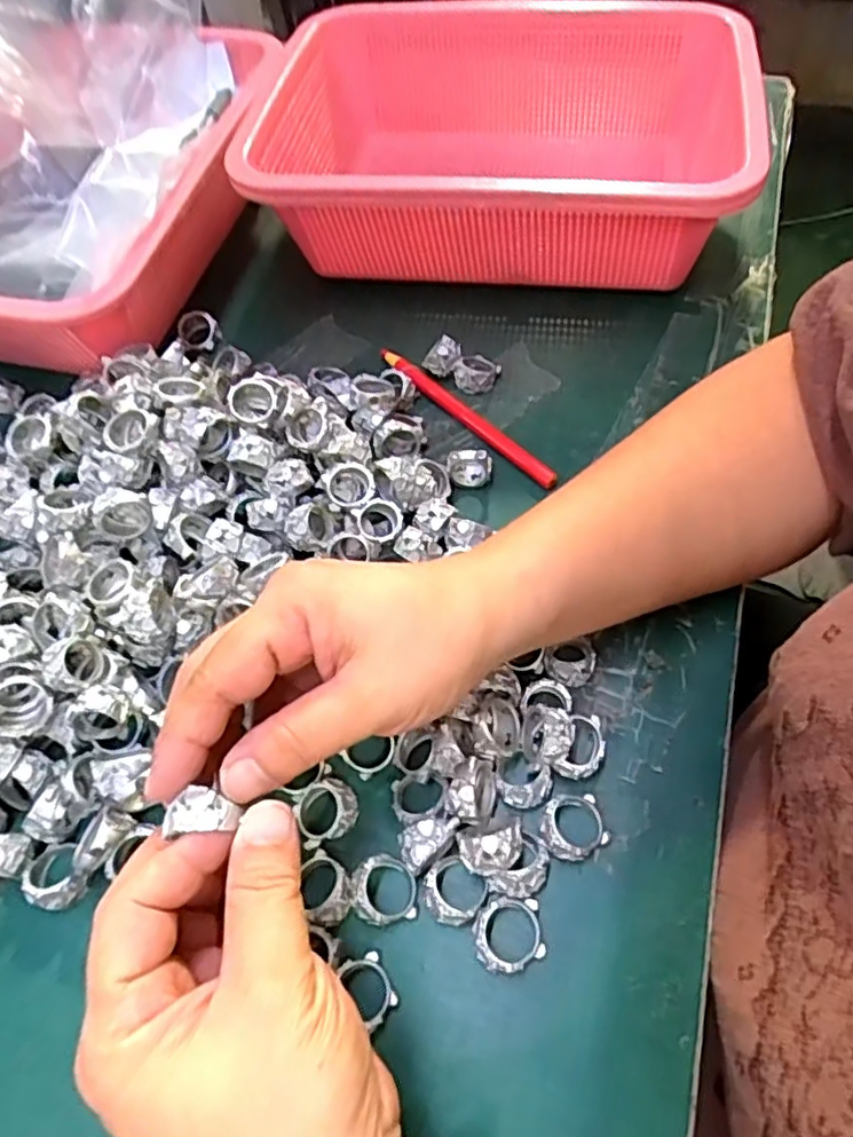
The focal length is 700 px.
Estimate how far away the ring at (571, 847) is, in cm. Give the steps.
Edge pixels: (539, 832), (607, 832)
Physical size parallel to the image plane ≈ 2.7 cm
Apparent size = 607 - 539 = 68 px
Depth = focal length * physical size / apparent size = 700 * 2.7 / 68 = 27.8 cm
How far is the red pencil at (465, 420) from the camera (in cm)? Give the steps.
Edge pixels: (381, 350), (556, 485)
Physical size parallel to the image plane ≈ 12.6 cm
Apparent size = sqrt((556 - 381)^2 + (485 - 350)^2) = 221 px
Depth = focal length * physical size / apparent size = 700 * 12.6 / 221 = 39.9 cm
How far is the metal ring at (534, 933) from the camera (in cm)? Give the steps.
Edge pixels: (508, 897), (508, 976)
Physical size parallel to the image plane ≈ 2.9 cm
Apparent size = 976 - 897 = 79 px
Depth = focal length * physical size / apparent size = 700 * 2.9 / 79 = 25.7 cm
